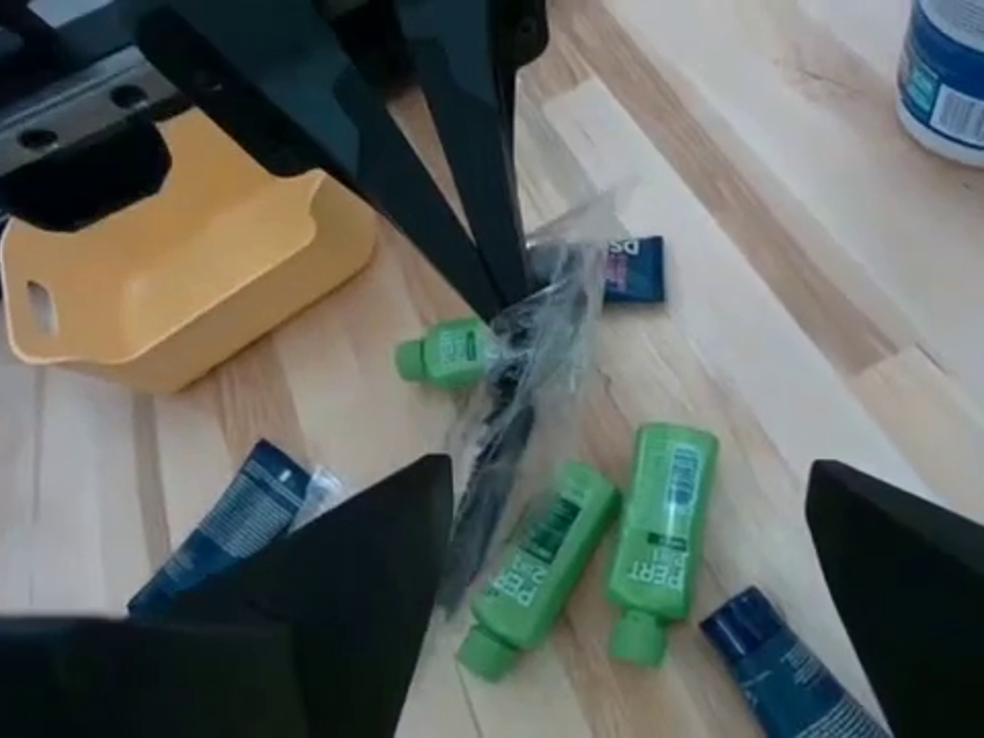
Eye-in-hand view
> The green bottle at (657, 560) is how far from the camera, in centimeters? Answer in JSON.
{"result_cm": 27.6}
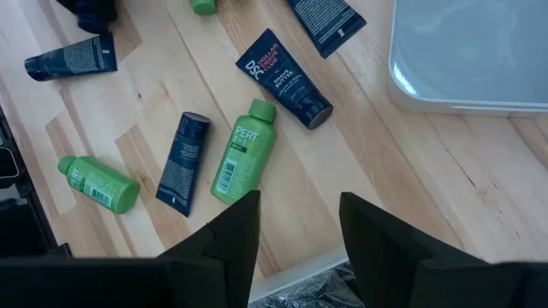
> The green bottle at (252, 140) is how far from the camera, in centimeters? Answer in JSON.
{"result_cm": 24.6}
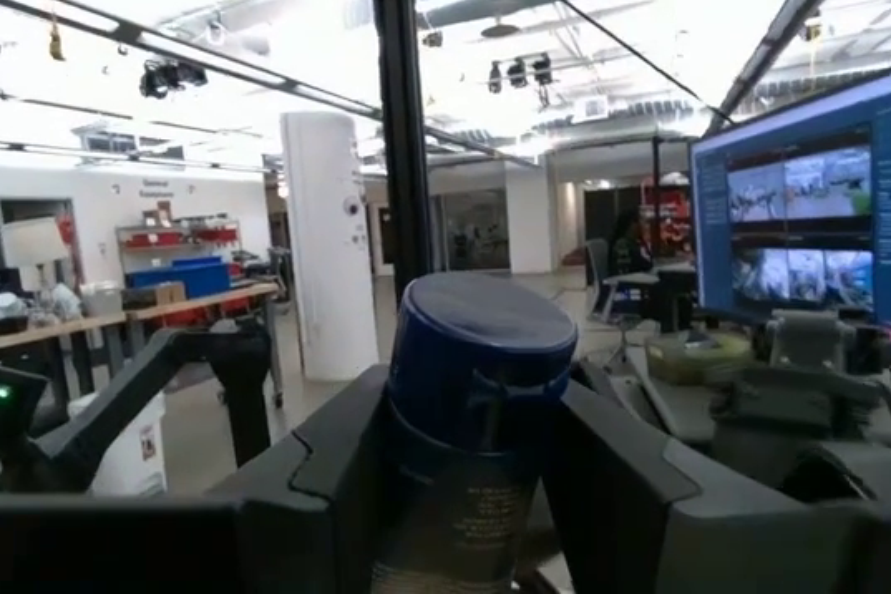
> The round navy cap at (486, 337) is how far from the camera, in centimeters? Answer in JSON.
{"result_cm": 8.3}
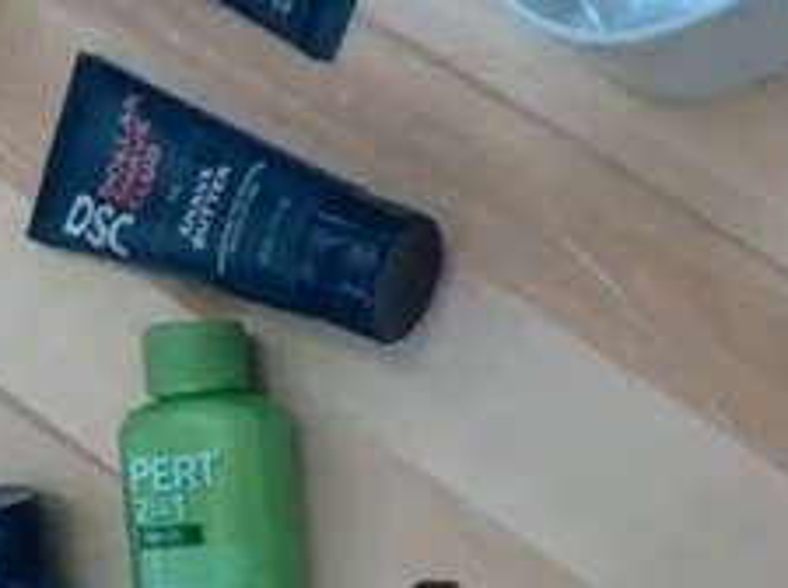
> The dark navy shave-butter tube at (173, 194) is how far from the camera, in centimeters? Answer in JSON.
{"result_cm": 25.1}
